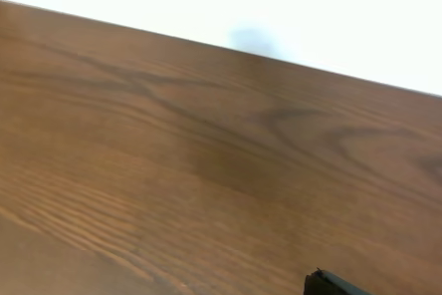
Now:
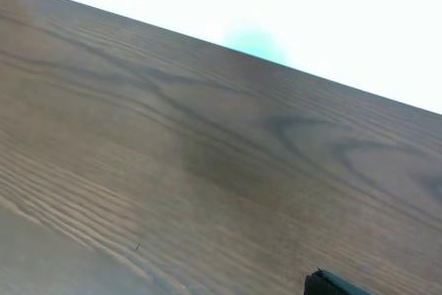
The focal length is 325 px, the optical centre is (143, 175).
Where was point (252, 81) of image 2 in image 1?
[241, 77]
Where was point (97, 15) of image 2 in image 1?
[85, 25]
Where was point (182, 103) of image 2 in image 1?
[173, 103]
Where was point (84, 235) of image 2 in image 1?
[83, 241]
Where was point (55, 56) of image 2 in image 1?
[47, 67]
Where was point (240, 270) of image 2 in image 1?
[240, 265]
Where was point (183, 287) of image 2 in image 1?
[184, 286]
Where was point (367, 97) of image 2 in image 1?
[358, 83]
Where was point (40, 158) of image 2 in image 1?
[37, 168]
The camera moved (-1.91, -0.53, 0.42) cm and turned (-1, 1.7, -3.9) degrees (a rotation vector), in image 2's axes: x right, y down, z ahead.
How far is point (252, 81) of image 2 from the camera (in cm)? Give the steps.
In image 1: (241, 77)
Lens distortion: small
With the camera's turn undone = (241, 77) rotated by (1, -1.7, 3.9) degrees = (238, 78)
Disparity in x = 238 - 252 = -14 px
Pixels from centre = 238 - 143 = 95 px
Depth = (focal length * move right - pixels from centre * move ahead) / disparity = (325 * (-1.91) - 95 * 0.42) / (-14) = (-620.75 - 39.9) / (-14) = -660.65 / (-14) = 47.2 cm
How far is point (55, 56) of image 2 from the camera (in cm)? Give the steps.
In image 1: (47, 67)
Lens distortion: small
With the camera's turn undone = (47, 67) rotated by (1, -1.7, 3.9) degrees = (44, 53)
Disparity in x = 44 - 55 = -11 px
Pixels from centre = 44 - 143 = -99 px
Depth = (focal length * move right - pixels from centre * move ahead) / disparity = (325 * (-1.91) - (-99) * 0.42) / (-11) = (-620.75 - (-41.58)) / (-11) = -579.17 / (-11) = 52.7 cm
